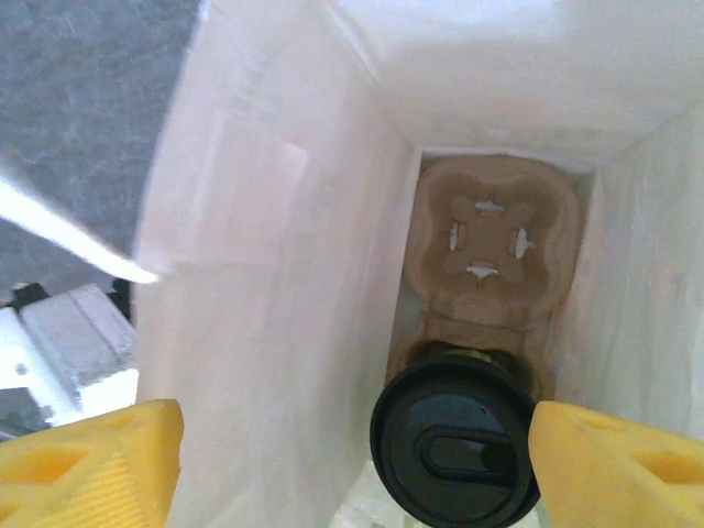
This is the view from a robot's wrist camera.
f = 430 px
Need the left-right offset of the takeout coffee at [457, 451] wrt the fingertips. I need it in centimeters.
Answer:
4.6 cm to the right
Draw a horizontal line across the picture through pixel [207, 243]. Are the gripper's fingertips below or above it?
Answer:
below
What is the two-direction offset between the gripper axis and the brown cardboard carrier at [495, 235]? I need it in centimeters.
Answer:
9.5 cm to the right and 4.1 cm down
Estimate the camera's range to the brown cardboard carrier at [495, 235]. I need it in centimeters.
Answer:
roughly 29.4 cm
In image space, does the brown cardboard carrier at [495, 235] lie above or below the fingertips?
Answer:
above
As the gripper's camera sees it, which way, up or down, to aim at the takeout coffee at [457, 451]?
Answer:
down
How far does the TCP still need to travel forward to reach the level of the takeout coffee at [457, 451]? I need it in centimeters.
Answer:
roughly 7.2 cm
